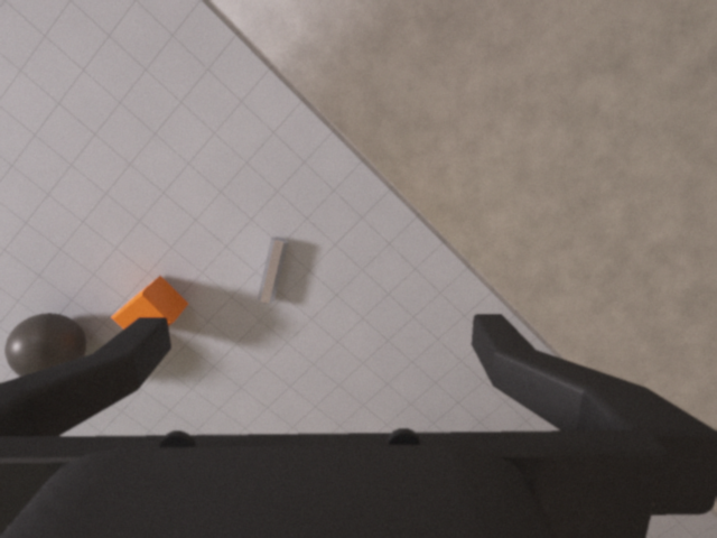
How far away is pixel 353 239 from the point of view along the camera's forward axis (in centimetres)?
23.2

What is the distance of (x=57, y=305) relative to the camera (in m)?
0.238

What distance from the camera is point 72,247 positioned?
0.751 ft

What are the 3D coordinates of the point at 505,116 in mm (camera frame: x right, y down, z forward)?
(332, -345, 1051)

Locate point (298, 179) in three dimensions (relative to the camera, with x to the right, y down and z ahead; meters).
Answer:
(-0.029, -0.042, 0.222)

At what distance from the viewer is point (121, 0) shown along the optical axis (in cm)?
19.6

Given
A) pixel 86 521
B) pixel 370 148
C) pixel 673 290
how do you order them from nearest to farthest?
pixel 86 521 → pixel 370 148 → pixel 673 290

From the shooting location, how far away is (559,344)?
4.082 feet

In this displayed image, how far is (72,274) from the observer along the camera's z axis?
0.766 feet

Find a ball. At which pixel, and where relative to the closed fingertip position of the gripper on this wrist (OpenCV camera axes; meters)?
(44, 343), offset (-0.133, 0.016, 0.080)

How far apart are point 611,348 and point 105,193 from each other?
132.8cm

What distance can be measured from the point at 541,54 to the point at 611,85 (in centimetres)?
17.6

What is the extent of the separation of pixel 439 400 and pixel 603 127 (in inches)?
40.64

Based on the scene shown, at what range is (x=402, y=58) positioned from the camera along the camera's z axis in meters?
1.007

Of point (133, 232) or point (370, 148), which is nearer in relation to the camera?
point (133, 232)

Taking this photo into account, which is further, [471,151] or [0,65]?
[471,151]

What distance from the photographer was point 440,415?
0.267 m

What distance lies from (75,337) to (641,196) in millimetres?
1230

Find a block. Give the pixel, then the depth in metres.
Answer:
(152, 304), 0.215 metres
